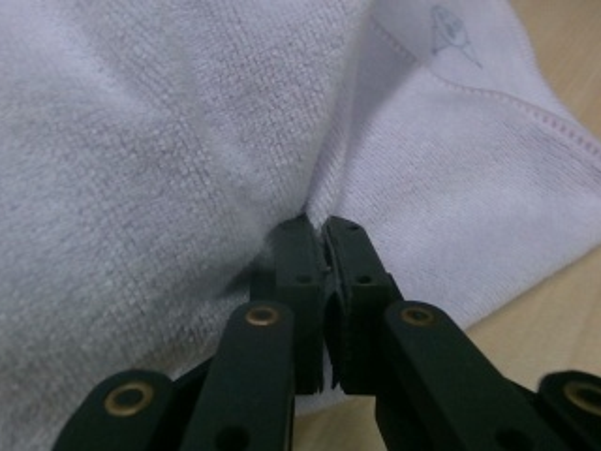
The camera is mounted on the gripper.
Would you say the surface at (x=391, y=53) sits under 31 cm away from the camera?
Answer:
Yep
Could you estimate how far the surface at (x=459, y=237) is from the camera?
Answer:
13.1 cm
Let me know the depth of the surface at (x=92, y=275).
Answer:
7.7 cm
